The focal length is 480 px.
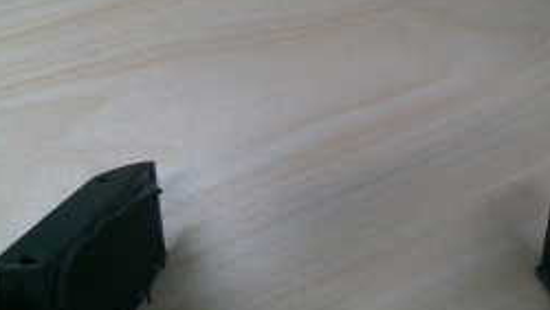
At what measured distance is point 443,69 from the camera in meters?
0.124

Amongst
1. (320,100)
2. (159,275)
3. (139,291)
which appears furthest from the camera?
(320,100)

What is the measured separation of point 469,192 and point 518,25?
5.7 centimetres

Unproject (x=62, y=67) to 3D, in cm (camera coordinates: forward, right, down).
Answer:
(13.1, -5.6, -2.3)

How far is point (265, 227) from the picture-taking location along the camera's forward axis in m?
0.104

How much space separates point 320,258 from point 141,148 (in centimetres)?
5.0

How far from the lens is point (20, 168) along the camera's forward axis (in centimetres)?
11.5

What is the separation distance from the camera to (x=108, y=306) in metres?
0.070

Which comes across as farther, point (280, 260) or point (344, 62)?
point (344, 62)

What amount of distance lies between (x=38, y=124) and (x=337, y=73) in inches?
2.98

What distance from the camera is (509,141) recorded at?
0.112 meters

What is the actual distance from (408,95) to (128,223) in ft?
0.251

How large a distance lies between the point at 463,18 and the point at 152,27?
0.287ft

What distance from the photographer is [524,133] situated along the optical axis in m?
0.113

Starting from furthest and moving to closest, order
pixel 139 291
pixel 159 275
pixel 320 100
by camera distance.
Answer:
pixel 320 100, pixel 159 275, pixel 139 291

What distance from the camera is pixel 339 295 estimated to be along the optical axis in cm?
9.6

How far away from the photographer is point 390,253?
9.9 centimetres

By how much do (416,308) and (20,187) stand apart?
91 millimetres

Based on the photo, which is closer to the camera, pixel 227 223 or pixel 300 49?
pixel 227 223

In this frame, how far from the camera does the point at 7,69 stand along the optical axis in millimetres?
131

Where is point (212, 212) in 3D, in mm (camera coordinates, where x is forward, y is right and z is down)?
(107, -14, 13)

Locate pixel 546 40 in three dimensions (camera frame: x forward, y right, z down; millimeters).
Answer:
(127, 76, -32)

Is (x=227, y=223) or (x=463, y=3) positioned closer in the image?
(x=227, y=223)
